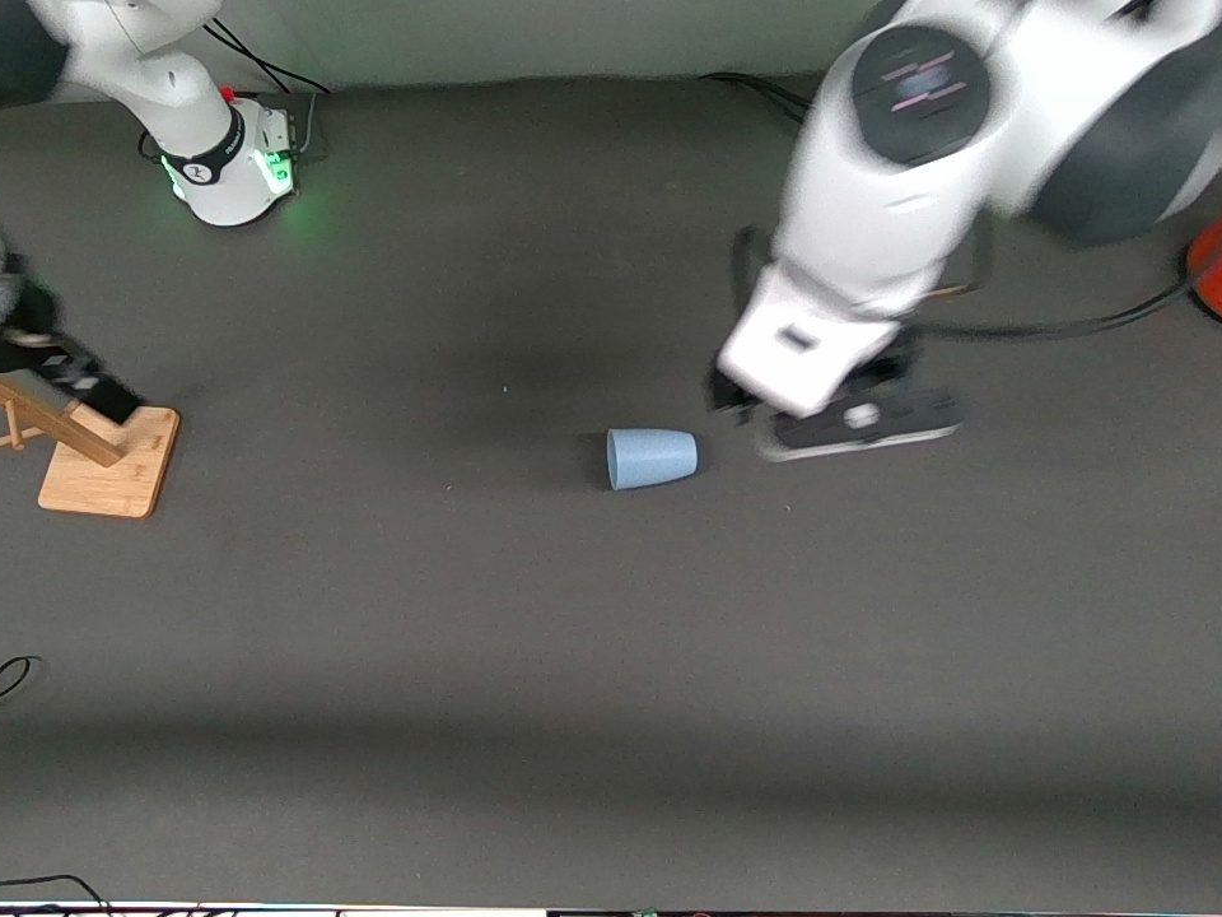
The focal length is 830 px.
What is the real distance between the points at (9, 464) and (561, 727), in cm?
83.7
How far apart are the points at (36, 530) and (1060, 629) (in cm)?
131.4
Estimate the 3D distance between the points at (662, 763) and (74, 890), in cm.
69.4
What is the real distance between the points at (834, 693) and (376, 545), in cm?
59.8
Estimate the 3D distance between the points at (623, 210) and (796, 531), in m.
0.535
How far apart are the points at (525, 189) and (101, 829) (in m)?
1.013
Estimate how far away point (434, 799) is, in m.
0.973
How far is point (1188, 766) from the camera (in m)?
0.943
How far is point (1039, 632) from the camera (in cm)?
100.5
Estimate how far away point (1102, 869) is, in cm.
91.5
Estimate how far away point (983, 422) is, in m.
1.106
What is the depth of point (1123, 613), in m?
1.009
